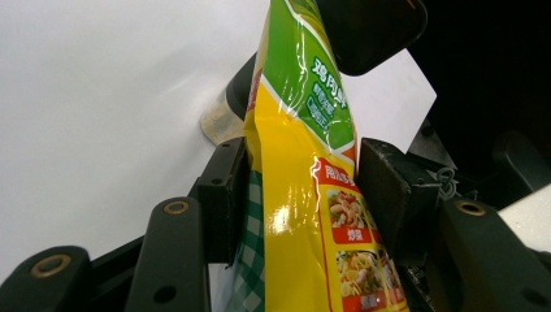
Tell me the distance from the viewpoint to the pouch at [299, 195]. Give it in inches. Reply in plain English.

The photo places the pouch at [299, 195] at a depth of 3.1 inches.

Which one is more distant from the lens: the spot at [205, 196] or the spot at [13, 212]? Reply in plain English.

Measured from the camera, the farther of the spot at [205, 196] and the spot at [13, 212] is the spot at [13, 212].

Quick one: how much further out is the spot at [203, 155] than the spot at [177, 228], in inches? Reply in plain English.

In this image, the spot at [203, 155] is behind the spot at [177, 228] by roughly 7.3 inches.

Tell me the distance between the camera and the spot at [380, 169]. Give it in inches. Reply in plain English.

The camera is separated from the spot at [380, 169] by 3.4 inches.

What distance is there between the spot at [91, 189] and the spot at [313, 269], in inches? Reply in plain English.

The spot at [313, 269] lies at a distance from the spot at [91, 189] of about 7.6 inches.

